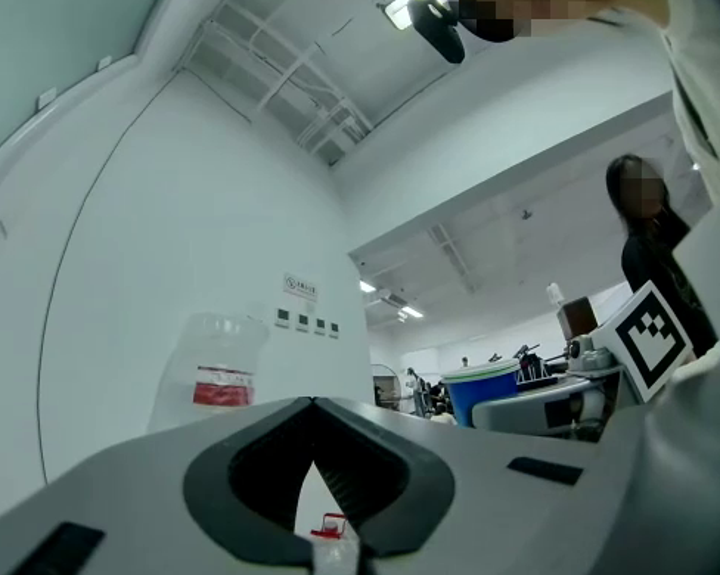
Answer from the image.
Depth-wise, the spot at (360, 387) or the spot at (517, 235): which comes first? The spot at (360, 387)
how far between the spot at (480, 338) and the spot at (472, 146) 509cm
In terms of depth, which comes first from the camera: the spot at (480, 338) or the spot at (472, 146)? The spot at (472, 146)
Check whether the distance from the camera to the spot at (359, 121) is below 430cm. Yes
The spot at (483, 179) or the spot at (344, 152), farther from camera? The spot at (344, 152)
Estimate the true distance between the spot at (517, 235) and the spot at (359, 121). 373cm
